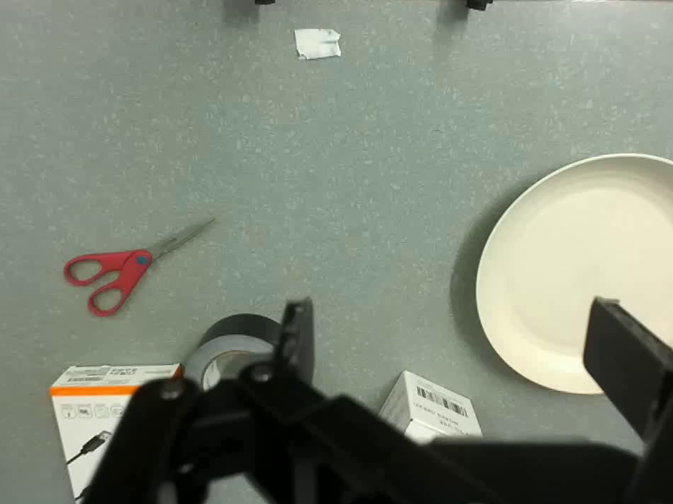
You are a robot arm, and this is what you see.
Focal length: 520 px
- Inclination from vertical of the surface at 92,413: 89°
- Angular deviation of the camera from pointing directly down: 18°
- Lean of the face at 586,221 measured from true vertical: 87°
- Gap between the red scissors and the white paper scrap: 18 centimeters
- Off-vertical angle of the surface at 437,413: 1°
